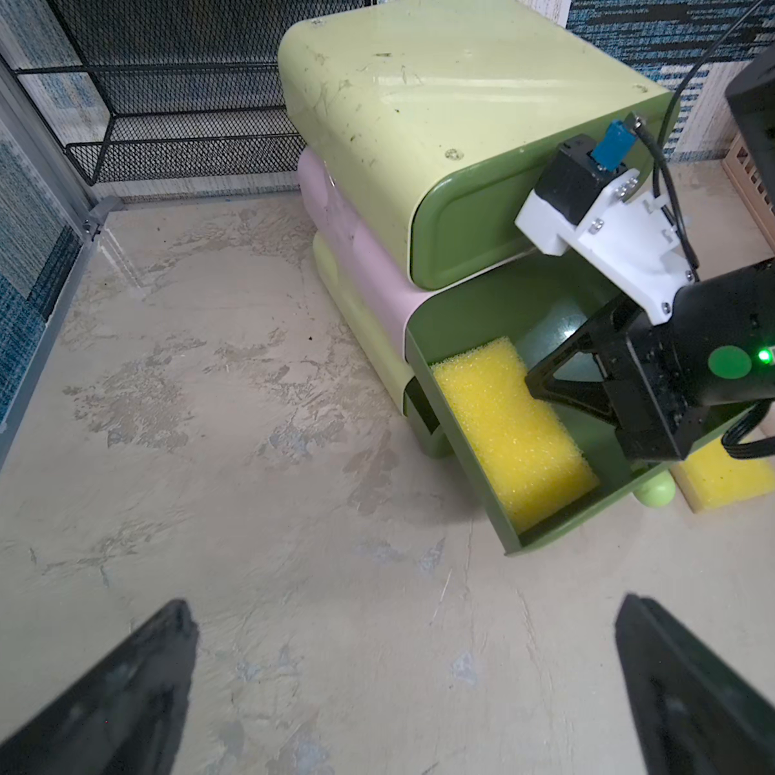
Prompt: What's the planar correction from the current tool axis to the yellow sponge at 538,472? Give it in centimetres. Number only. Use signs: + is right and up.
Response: +7.9, -8.7

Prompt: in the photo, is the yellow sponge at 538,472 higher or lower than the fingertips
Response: higher

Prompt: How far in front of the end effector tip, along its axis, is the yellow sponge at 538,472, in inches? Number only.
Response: 6.2

